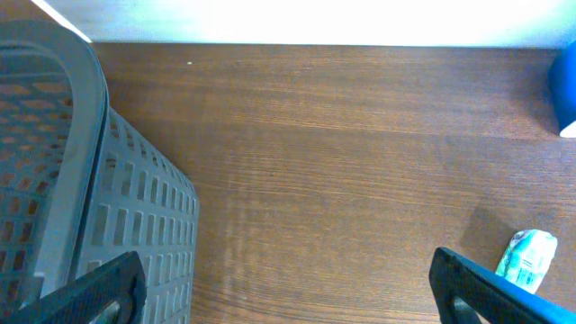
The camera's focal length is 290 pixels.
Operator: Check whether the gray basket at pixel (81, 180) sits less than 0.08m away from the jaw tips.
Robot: No
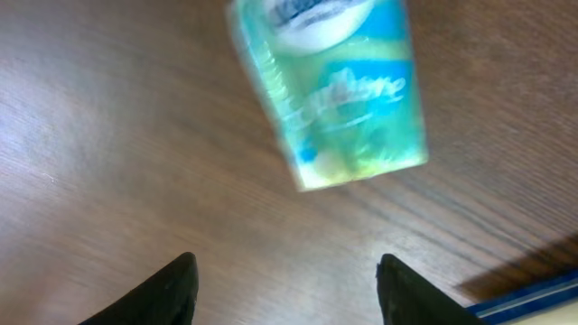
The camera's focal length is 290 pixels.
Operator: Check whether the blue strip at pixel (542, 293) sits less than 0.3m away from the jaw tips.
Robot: Yes
